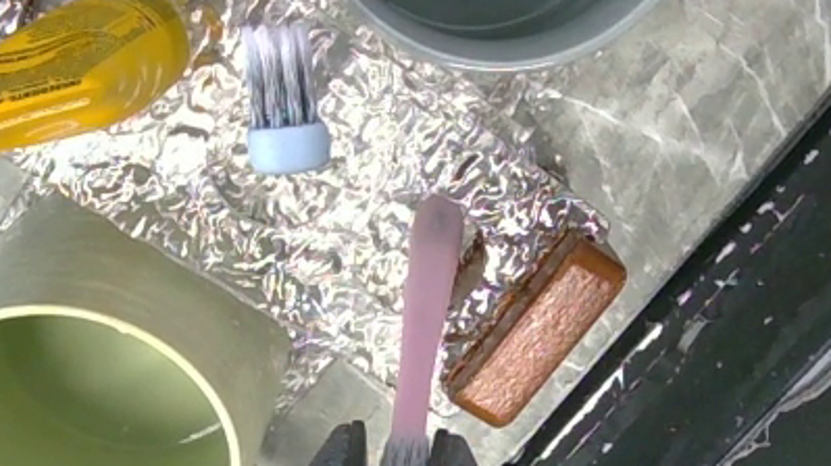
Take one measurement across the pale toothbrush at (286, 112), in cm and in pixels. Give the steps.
Actual size ≈ 1.7 cm
Endpoints: (279, 24), (291, 173)
Size in the image = √((291 - 279)² + (173 - 24)²) = 149 px
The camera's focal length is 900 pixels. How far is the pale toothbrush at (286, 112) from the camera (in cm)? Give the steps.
Distance = focal length · actual size / size in the image = 900 · 1.7 / 149 = 10.3 cm
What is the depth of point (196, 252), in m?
0.238
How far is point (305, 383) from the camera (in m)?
0.332
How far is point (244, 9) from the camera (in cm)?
21.2
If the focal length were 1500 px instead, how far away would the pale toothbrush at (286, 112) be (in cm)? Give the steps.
Distance = focal length · actual size / size in the image = 1500 · 1.7 / 149 = 17.1 cm
